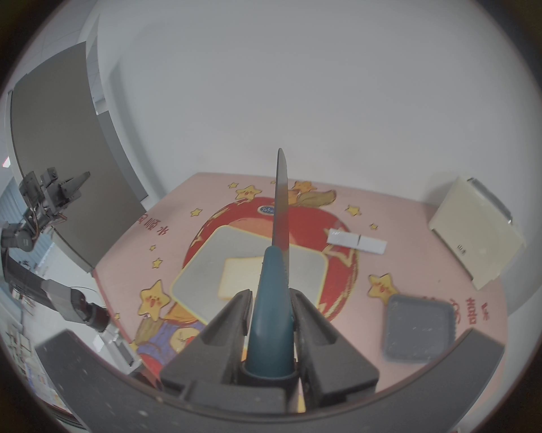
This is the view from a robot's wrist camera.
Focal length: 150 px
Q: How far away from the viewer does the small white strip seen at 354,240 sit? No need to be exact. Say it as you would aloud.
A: Twenty-six centimetres.
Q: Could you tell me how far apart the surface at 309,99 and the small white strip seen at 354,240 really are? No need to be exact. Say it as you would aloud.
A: Thirty-five centimetres.
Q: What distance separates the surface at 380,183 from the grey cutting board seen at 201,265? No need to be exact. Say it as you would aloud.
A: Fifty-two centimetres.
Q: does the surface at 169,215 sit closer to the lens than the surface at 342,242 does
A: No.
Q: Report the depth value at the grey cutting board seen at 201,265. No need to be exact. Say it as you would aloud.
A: Twenty-seven centimetres.
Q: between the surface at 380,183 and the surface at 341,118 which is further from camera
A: The surface at 380,183.
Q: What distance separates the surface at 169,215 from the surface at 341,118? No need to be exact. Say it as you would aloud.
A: Fifty-seven centimetres.
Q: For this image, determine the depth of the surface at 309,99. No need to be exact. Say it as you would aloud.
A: Thirty-one centimetres.
